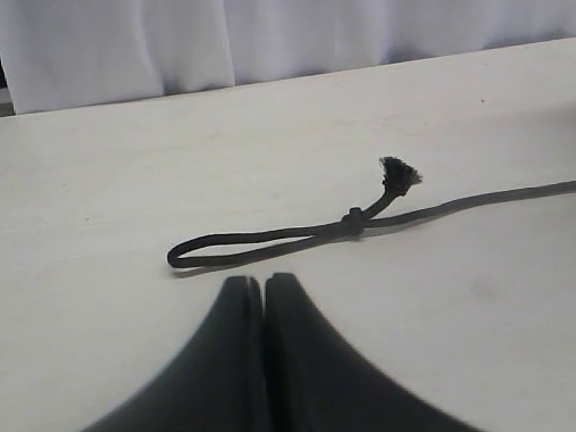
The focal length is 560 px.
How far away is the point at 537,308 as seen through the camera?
365mm

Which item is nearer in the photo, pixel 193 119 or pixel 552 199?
pixel 552 199

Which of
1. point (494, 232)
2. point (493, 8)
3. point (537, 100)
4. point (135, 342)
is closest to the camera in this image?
point (135, 342)

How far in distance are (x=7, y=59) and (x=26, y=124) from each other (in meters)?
0.072

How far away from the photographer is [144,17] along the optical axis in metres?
0.598

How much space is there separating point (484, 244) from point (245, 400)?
0.375 m

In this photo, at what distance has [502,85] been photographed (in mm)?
630

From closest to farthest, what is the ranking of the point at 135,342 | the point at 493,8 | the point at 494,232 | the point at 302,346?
the point at 302,346 → the point at 135,342 → the point at 494,232 → the point at 493,8

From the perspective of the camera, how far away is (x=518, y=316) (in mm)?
360

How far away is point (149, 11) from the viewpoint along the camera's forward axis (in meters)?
0.596

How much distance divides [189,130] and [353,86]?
8.00 inches

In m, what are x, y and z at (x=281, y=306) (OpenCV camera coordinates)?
(-0.001, 0.016, 0.100)

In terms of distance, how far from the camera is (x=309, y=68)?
686 mm

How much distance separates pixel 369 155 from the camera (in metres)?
0.526

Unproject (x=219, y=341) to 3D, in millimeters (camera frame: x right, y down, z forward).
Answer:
(-11, 19, 87)

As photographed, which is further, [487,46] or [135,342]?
[487,46]

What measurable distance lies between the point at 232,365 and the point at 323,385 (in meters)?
0.014

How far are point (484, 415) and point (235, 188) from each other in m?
0.270

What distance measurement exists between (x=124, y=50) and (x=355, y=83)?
0.268 metres

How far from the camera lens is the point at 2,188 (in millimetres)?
510

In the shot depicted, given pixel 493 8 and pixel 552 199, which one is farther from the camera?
pixel 493 8

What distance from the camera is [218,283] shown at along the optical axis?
39.4 cm

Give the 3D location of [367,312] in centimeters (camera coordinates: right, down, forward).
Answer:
(5.1, 6.2, 36.7)
